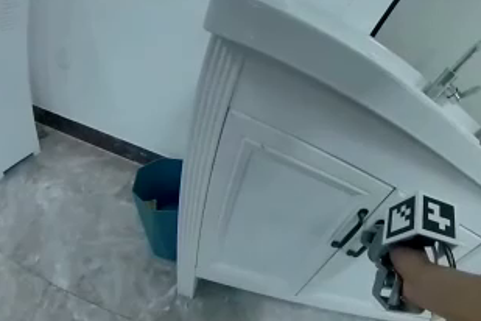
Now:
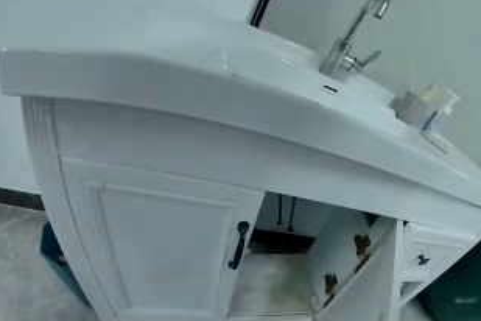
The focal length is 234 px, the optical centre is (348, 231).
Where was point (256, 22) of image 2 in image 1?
[373, 35]
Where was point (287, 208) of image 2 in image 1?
hidden
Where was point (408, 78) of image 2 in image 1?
out of view
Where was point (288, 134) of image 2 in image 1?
[438, 149]
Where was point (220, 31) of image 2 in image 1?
[351, 36]
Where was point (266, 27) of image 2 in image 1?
[382, 42]
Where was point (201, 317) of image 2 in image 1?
[276, 286]
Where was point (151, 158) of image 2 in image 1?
[318, 137]
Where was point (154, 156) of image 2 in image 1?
[321, 136]
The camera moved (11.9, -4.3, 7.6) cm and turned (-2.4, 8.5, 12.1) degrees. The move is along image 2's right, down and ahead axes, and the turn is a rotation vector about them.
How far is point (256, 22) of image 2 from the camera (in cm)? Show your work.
In image 1: (373, 35)
Lens distortion: too large to triangulate
Estimated depth ~ 55.4 cm
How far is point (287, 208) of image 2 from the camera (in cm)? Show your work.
In image 1: hidden, so can't triangulate
Estimated depth ~ 86.8 cm
